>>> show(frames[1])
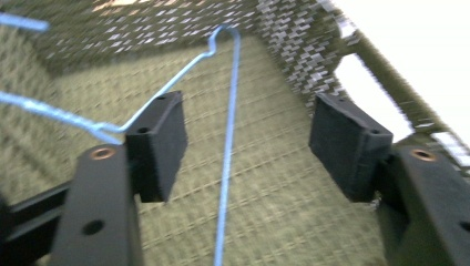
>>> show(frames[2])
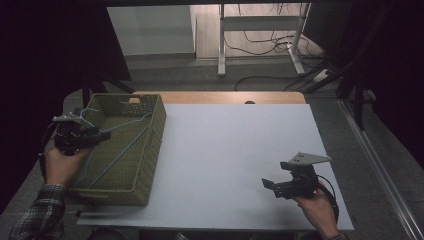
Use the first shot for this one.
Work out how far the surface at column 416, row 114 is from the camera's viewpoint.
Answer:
around 17 centimeters
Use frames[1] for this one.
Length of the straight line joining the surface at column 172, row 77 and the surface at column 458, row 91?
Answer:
around 39 centimeters
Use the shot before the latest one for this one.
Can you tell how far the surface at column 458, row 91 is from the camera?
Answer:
around 33 centimeters
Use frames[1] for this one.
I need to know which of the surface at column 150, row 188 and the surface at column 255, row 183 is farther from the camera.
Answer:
the surface at column 255, row 183
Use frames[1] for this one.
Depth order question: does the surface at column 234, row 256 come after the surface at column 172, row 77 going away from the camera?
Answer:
no
